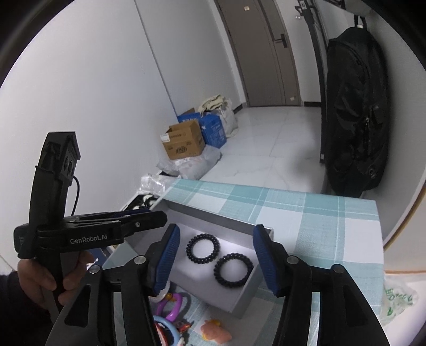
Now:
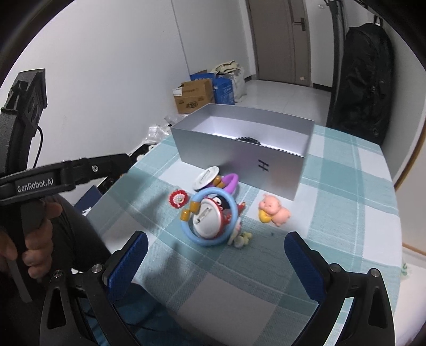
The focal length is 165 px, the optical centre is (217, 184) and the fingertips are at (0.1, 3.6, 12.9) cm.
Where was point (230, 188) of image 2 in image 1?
[173, 316]
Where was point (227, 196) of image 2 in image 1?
[168, 325]
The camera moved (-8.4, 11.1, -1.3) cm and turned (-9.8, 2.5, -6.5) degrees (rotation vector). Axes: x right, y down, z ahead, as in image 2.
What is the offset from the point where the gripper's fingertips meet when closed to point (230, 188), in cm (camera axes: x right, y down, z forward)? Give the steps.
In image 1: (173, 316)
Lens distortion: too large to triangulate
Depth ≈ 16.5 cm
Right of the camera = (x − centre x) × depth ÷ focal length = (230 − 217) × 16.5 ÷ 165 = 1.3 cm
Down from the camera = (y − centre y) × depth ÷ focal length = (188 − 184) × 16.5 ÷ 165 = 0.4 cm
Offset = (right, down, depth) − fingertips = (1.3, 0.4, 16.5) − (0.1, 3.6, 12.9) = (1.2, -3.2, 3.6) cm
Is that point where the fingertips would close? no
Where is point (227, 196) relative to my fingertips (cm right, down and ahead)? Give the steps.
In image 1: (168, 325)
Lens distortion: too large to triangulate
Depth ≈ 15.5 cm
Right of the camera = (x − centre x) × depth ÷ focal length = (227 − 217) × 15.5 ÷ 165 = 0.9 cm
Down from the camera = (y − centre y) × depth ÷ focal length = (196 − 184) × 15.5 ÷ 165 = 1.1 cm
Offset = (right, down, depth) − fingertips = (0.9, 1.1, 15.5) − (0.1, 3.6, 12.9) = (0.8, -2.5, 2.6) cm
Is that point where the fingertips would close? no
